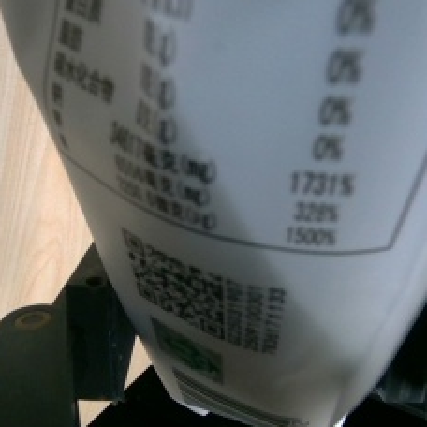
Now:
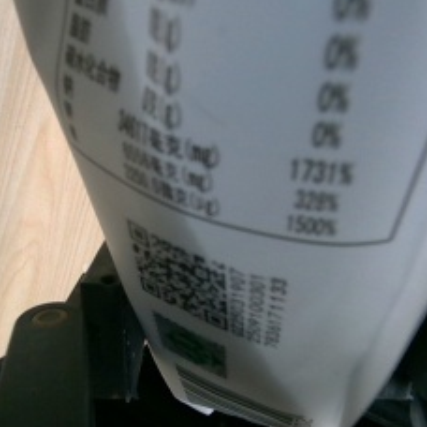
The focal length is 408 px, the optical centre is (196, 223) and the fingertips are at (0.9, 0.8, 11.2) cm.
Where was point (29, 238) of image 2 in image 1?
[48, 237]
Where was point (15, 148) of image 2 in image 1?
[29, 146]
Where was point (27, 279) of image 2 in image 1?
[49, 279]
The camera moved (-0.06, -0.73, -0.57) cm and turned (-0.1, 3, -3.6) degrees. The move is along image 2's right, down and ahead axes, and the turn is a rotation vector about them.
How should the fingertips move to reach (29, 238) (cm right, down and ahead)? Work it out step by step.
In image 1: (48, 237)
Lens distortion: small
Without the rotation = (48, 237) rotated by (0.1, -3, 3.6) degrees = (23, 226)
Shift in y = 226 − 238 = -12 px
Pixels from centre = 226 − 223 = 3 px
Depth = (focal length × move down − pixels from centre × move ahead) ÷ shift = (408 × (-0.73) − 3 × (-0.57)) ÷ (-12) = (-297.84 − (-1.71)) ÷ (-12) = -296.13 ÷ (-12) = 24.7 cm
Right of the camera = (x − centre x) × depth ÷ focal length = (29 − 196) × 24.7 ÷ 408 = -10.1 cm
Down from the camera = (y − centre y) × depth ÷ focal length = (238 − 223) × 24.7 ÷ 408 = 0.9 cm
Offset = (right, down, depth) − fingertips = (-10.1, 0.9, 24.7) − (0.9, 0.8, 11.2) = (-11.0, 0.1, 13.5) cm
Would closing now pinch that exact spot? no
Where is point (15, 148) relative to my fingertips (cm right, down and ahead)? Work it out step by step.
In image 1: (29, 146)
Lens distortion: small
Without the rotation = (29, 146) rotated by (0.1, -3, 3.6) degrees = (9, 132)
Shift in y = 132 − 148 = -16 px
Pixels from centre = 132 − 223 = -91 px
Depth = (focal length × move down − pixels from centre × move ahead) ÷ shift = (408 × (-0.73) − (-91) × (-0.57)) ÷ (-16) = (-297.84 − 51.87) ÷ (-16) = -349.71 ÷ (-16) = 21.9 cm
Right of the camera = (x − centre x) × depth ÷ focal length = (15 − 196) × 21.9 ÷ 408 = -9.7 cm
Down from the camera = (y − centre y) × depth ÷ focal length = (148 − 223) × 21.9 ÷ 408 = -4.0 cm
Offset = (right, down, depth) − fingertips = (-9.7, -4.0, 21.9) − (0.9, 0.8, 11.2) = (-10.6, -4.8, 10.7) cm
Would closing now pinch that exact spot? no
